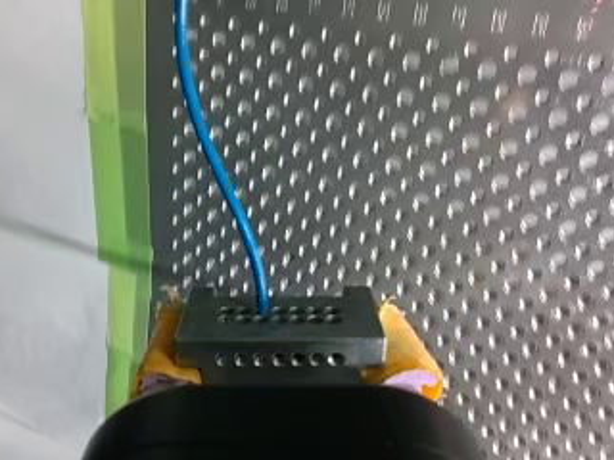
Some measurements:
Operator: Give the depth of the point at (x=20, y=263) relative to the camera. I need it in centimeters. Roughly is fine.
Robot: 50 centimeters from the camera.
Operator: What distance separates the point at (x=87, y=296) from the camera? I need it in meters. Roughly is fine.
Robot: Maybe 0.48 meters.
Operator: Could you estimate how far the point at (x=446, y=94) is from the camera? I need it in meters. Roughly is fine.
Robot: Looks like 0.33 meters.
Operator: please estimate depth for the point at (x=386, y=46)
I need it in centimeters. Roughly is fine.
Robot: Around 33 centimeters.
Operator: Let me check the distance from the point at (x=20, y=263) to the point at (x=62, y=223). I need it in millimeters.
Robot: Roughly 75 millimeters.
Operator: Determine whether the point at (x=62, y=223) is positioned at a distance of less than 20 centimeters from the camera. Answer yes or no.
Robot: No.
